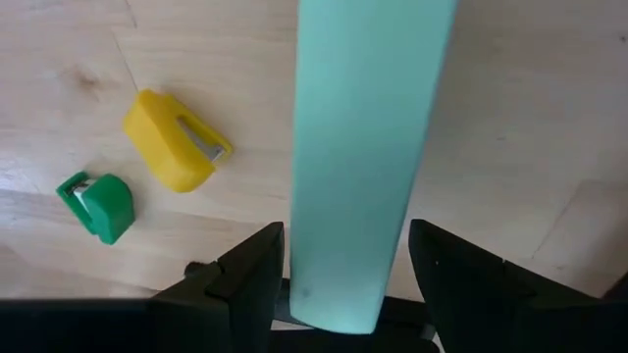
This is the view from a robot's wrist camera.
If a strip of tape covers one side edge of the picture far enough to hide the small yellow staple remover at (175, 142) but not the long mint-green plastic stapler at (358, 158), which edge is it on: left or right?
left
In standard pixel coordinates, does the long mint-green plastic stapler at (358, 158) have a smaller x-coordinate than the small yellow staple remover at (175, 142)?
no
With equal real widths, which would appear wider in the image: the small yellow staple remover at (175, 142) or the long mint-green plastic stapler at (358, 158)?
the long mint-green plastic stapler
